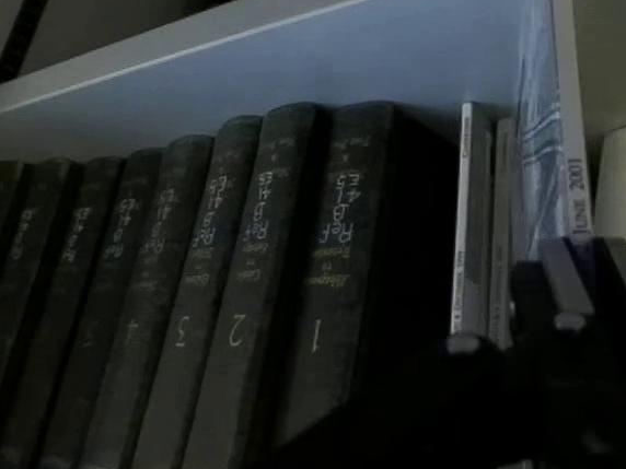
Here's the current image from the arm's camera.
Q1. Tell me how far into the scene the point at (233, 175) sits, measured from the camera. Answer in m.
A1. 0.440

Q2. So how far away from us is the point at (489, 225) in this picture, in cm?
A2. 36.4

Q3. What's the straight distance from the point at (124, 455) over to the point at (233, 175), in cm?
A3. 16.3

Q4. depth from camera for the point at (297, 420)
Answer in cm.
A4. 35.6

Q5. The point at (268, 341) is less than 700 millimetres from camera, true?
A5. yep

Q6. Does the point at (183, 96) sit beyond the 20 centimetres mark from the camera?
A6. yep

